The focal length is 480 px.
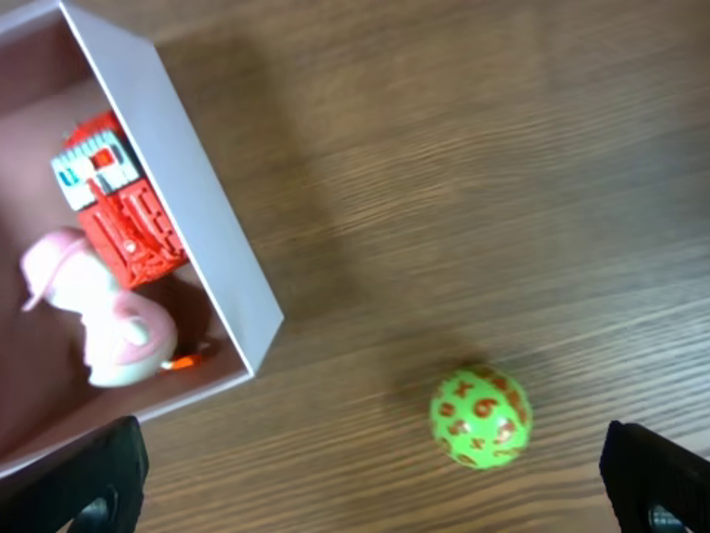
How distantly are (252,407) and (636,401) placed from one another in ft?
0.936

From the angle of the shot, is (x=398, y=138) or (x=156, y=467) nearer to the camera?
(x=398, y=138)

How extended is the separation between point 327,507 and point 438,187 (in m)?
0.257

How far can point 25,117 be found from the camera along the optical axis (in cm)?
31.5

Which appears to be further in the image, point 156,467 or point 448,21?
point 156,467

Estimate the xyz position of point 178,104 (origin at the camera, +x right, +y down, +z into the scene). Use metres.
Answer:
(-0.109, -0.100, 0.303)

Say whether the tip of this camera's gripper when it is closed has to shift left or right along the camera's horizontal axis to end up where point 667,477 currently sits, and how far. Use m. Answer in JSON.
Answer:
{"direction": "right", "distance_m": 0.043}

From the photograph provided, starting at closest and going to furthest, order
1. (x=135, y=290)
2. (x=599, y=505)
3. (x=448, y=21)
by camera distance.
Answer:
(x=448, y=21), (x=135, y=290), (x=599, y=505)

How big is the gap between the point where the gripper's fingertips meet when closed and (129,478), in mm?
48

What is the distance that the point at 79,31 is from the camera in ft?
0.704

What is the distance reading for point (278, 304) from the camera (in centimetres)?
33.7

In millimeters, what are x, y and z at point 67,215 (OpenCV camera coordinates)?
(-190, -34, 329)

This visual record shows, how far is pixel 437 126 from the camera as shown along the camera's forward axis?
0.306m

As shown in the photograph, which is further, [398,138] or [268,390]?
[268,390]

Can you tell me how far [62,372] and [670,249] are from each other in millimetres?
437

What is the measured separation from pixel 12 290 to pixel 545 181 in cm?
36.9

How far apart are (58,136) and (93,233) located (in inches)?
3.98

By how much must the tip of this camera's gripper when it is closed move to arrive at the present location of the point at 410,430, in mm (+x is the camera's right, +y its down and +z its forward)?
(36, 87, 261)

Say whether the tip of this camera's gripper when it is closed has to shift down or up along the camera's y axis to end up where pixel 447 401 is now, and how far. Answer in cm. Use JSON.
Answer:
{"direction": "down", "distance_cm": 5.1}

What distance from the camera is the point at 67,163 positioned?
25.3 centimetres

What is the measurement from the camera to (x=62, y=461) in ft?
0.243

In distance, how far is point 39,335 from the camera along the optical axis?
0.348 meters

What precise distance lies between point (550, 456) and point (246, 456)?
0.231m

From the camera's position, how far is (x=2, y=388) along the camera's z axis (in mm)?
334

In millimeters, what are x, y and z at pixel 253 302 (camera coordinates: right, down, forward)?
(-60, 22, 290)

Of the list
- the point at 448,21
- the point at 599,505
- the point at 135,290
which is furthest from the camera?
the point at 599,505

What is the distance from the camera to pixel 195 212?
26.2cm
